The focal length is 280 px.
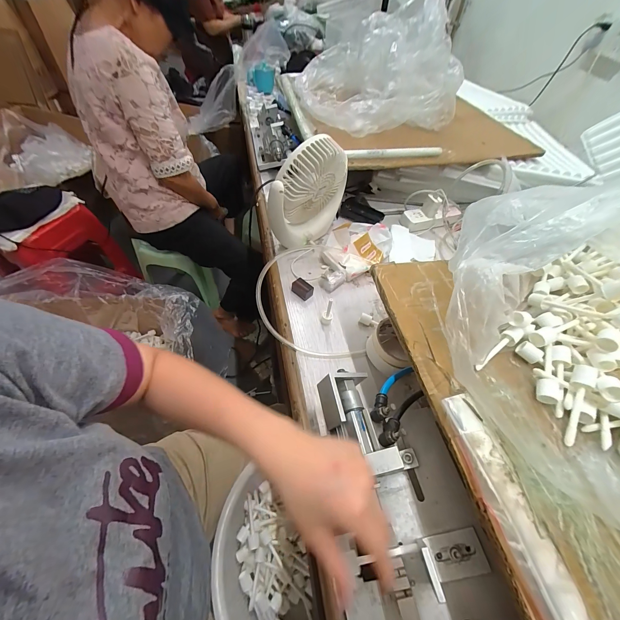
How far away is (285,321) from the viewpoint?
49.8 cm

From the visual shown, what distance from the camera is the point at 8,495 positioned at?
0.501ft

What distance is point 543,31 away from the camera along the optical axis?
1141 mm

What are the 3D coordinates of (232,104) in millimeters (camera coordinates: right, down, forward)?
(-387, -1026, 1385)

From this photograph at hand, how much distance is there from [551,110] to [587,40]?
0.194m

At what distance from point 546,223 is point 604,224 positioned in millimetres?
57

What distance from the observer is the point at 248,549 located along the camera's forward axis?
48.8cm

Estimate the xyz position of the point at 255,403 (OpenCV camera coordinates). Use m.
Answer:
(-0.057, 0.096, 0.286)

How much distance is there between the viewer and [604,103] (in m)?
0.979

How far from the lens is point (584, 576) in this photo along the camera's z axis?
20.9cm

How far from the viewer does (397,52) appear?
65.8 centimetres

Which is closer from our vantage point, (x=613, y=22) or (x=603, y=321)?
(x=603, y=321)

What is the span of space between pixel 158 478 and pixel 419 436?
29.2cm

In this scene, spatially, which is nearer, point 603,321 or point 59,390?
point 59,390

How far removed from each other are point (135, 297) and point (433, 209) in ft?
2.795

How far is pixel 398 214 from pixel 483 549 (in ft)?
2.286

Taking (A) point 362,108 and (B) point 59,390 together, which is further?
(A) point 362,108

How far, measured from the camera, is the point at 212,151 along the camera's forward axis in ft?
4.428

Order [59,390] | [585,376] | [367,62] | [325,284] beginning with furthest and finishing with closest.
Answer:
[367,62], [325,284], [585,376], [59,390]

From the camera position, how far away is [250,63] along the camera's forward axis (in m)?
1.220

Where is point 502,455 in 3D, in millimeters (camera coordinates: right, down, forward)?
(171, 129, 246)

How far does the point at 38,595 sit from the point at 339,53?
4.130 feet

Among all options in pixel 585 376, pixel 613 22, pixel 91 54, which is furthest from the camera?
pixel 613 22
